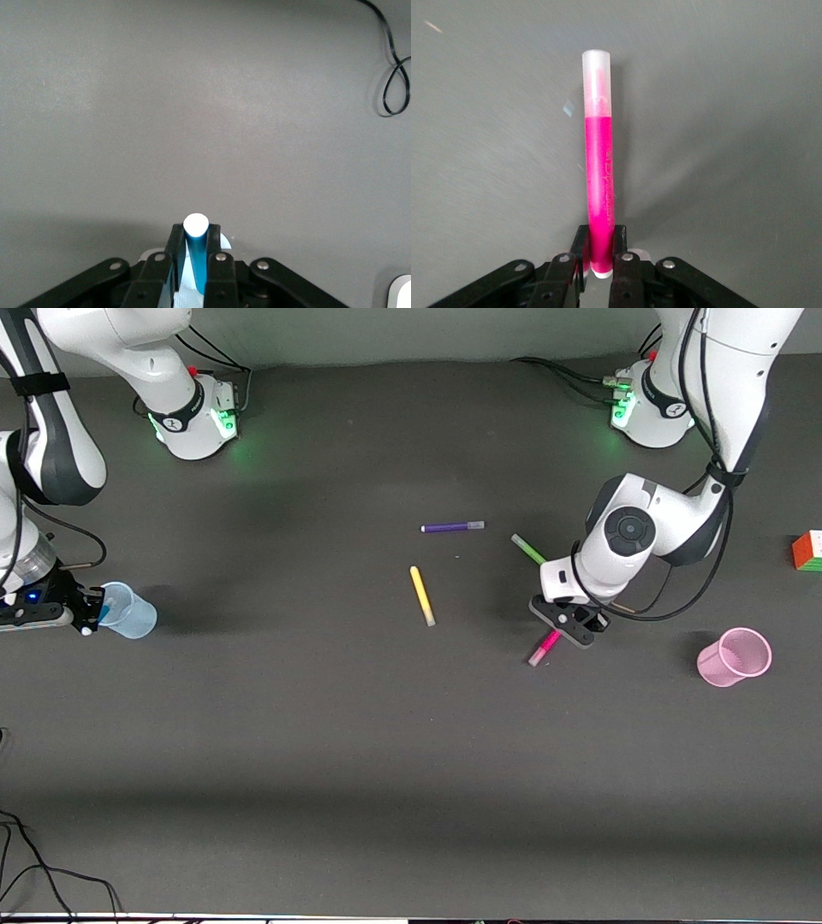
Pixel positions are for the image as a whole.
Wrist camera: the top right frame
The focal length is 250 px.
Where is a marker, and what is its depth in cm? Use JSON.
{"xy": [597, 167], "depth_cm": 13.7}
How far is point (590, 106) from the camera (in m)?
0.13
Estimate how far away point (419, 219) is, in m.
0.17
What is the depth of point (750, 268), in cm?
17.9
